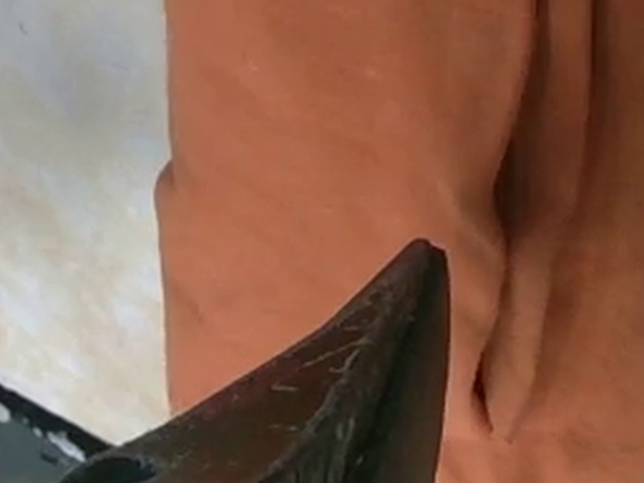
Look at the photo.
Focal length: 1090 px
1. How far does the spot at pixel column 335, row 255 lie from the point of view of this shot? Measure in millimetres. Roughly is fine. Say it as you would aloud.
One hundred eighty-one millimetres.
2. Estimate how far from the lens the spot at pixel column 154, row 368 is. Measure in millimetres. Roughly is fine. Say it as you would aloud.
Two hundred eighty-three millimetres.
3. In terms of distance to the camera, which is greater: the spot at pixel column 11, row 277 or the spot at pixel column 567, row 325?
The spot at pixel column 11, row 277.
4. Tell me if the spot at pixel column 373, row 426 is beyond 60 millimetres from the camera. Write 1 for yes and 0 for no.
1
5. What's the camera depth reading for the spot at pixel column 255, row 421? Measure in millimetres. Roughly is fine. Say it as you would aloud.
Ninety millimetres.
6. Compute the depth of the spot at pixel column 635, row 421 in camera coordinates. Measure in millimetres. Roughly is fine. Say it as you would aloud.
One hundred sixty-seven millimetres.
